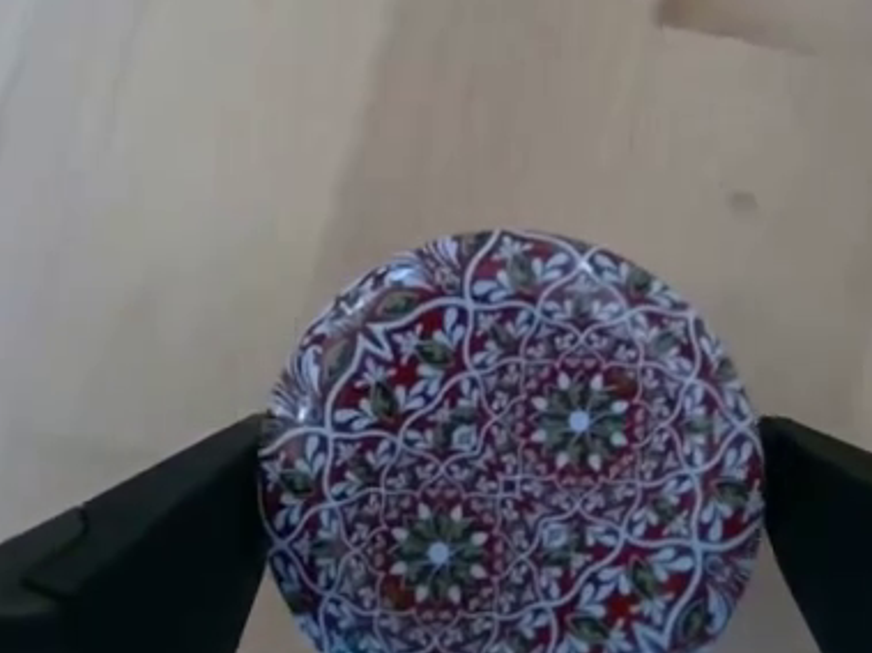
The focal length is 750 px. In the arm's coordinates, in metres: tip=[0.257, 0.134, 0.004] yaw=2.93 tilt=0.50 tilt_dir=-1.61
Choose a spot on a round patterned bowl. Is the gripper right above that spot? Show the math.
Round patterned bowl: at (514, 444)
Spot straight below the gripper: (529, 447)
Error right in the picture: about -0.002 m
Error up in the picture: about 0.002 m
Picture right, in the arm's axes = (cos(yaw), sin(yaw)) = (cos(2.93), sin(2.93)) = (-0.978, 0.210)
Picture up, in the arm's axes = (-sin(yaw), cos(yaw)) = (-0.210, -0.978)
Move = error right * picture right + error up * picture up = -0.002 * (-0.978, 0.210) + 0.002 * (-0.210, -0.978) = (0.002, -0.002) m
Goal = tip + move = (0.257, 0.134) + (0.002, -0.002) = (0.259, 0.132) m
Length of the move = sqrt(0.002^2 + (-0.002)^2) = 0.003 m
Lined up (within 0.02 m)? 0.003 < 0.02, so yes
